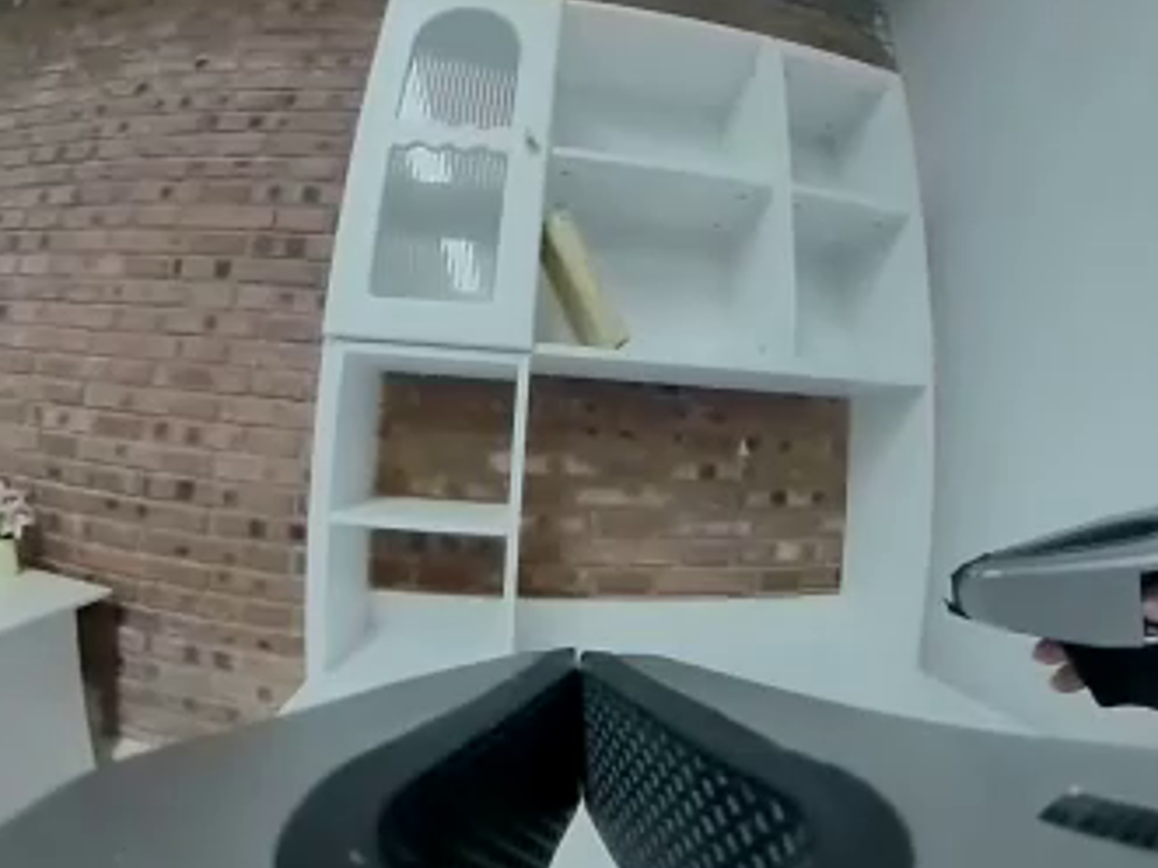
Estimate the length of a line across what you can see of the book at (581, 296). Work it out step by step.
Real span ≈ 22.3 cm
Edges: (545, 218), (605, 348)
Span in the image = √((605 − 545)² + (348 − 218)²) = 143 px
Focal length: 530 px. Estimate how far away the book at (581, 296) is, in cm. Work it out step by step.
Depth = focal length × real span ÷ span in the image = 530 × 22.3 ÷ 143 = 82.7 cm
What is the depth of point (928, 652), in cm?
112.3
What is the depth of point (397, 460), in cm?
100.7
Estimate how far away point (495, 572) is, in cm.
102.3
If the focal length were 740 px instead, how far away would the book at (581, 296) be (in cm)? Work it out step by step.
Depth = focal length × real span ÷ span in the image = 740 × 22.3 ÷ 143 = 115.4 cm
